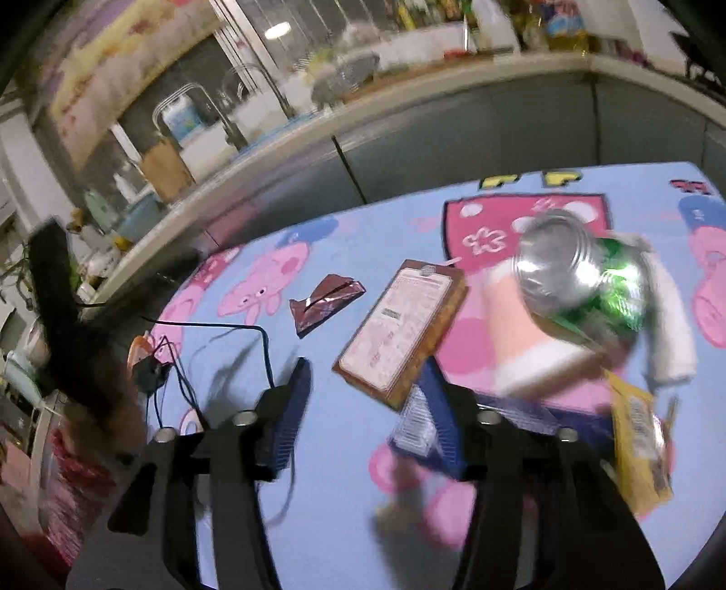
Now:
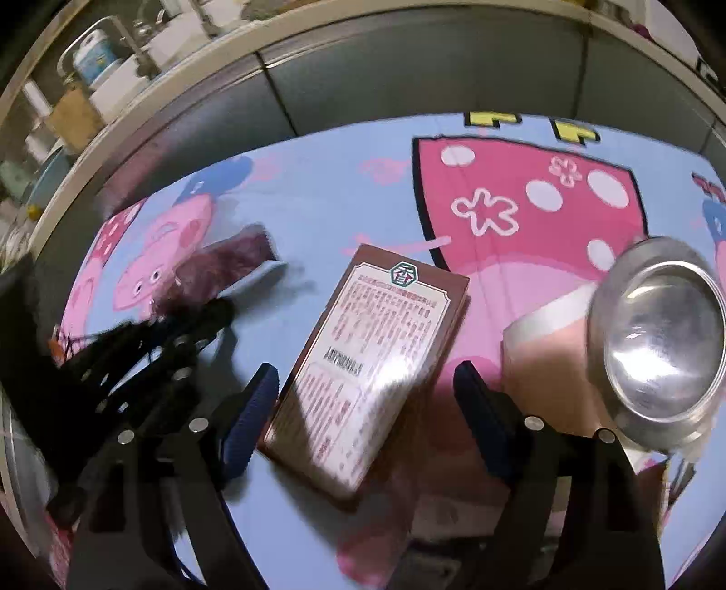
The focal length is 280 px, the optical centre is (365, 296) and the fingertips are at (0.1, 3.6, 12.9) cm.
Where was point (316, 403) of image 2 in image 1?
[373, 336]
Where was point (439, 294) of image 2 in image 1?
[445, 278]
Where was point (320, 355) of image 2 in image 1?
[378, 312]
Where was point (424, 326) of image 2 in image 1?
[436, 293]
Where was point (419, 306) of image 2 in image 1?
[434, 284]
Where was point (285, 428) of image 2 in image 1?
[353, 352]
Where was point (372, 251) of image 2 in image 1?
[411, 262]
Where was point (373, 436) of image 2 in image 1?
[405, 348]
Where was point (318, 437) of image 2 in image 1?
[372, 354]
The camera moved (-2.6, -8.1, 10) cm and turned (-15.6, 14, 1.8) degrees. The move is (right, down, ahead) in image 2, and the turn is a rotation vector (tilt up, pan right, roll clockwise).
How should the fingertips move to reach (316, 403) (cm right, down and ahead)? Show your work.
Match in image 1: (373, 336)
Lens distortion: small
Corrected for the turn = (373, 336) rotated by (15.6, -14, -1.8) degrees = (303, 260)
Parallax in y = 260 - 403 = -143 px
Pixels from centre = 260 - 296 = -36 px
Depth = (focal length * move down - pixels from centre * move ahead) / parallax = (280 * (-8.1) - (-36) * 10) / (-143) = (-2268 - (-360)) / (-143) = -1908 / (-143) = 13.3 cm
Right of the camera: about -2.5 cm
Down from the camera: about 5.4 cm
Offset = (right, down, depth) - fingertips = (-2.5, 5.4, 13.3) - (0.1, 3.6, 12.9) = (-2.6, 1.8, 0.4) cm
Between the fingers? no
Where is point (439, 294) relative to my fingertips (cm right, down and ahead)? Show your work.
Match in image 1: (445, 278)
Lens distortion: small
Corrected for the turn = (445, 278) rotated by (15.6, -14, -1.8) degrees = (375, 199)
Parallax in y = 199 - 294 = -95 px
Pixels from centre = 199 - 296 = -97 px
Depth = (focal length * move down - pixels from centre * move ahead) / parallax = (280 * (-8.1) - (-97) * 10) / (-95) = (-2268 - (-970)) / (-95) = -1298 / (-95) = 13.7 cm
Right of the camera = (x - centre x) * depth / focal length = (439 - 365) * 13.7 / 280 = 3.6 cm
Down from the camera = (y - centre y) * depth / focal length = (294 - 296) * 13.7 / 280 = -0.1 cm
Offset = (right, down, depth) - fingertips = (3.6, -0.1, 13.7) - (0.1, 3.6, 12.9) = (3.5, -3.7, 0.8) cm
Between the fingers? no
